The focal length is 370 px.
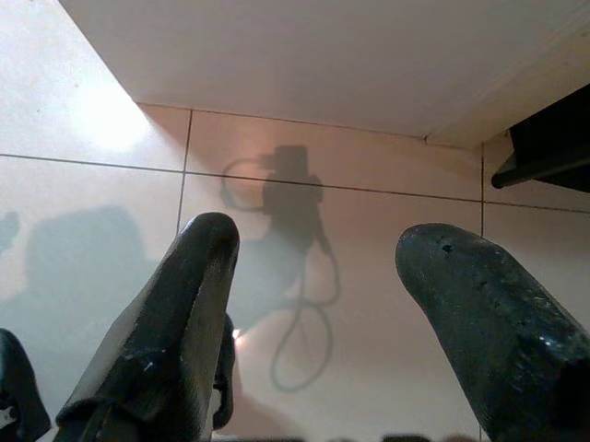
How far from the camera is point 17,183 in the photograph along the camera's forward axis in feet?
2.052

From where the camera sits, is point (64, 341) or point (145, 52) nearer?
point (145, 52)

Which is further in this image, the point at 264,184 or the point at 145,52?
the point at 264,184

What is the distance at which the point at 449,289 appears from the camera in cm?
8.0

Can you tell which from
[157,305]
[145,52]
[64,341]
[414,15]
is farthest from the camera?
[64,341]

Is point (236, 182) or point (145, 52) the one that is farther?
point (236, 182)

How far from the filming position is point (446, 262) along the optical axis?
0.265 ft

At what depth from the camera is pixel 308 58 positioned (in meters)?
0.488

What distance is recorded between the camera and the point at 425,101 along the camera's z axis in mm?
578

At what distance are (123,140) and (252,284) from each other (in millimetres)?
342

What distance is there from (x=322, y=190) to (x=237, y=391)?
1.271 ft

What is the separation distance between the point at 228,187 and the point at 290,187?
0.114 meters

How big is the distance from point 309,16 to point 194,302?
1.369ft

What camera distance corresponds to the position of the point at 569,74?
47.4 cm

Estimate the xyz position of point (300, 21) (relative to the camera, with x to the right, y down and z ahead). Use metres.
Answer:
(0.000, -0.222, 0.417)

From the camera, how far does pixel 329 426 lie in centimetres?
65.4

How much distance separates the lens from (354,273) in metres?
0.684

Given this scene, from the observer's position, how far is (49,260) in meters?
0.625

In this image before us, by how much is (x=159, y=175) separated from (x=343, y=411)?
20.94 inches

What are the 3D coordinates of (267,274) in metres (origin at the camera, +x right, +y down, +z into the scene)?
(-0.058, 0.102, 0.667)

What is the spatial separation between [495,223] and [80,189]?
0.776m

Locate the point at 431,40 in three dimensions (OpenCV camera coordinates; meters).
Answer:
(0.152, -0.207, 0.430)

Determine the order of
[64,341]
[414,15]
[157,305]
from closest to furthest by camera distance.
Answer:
[157,305]
[414,15]
[64,341]
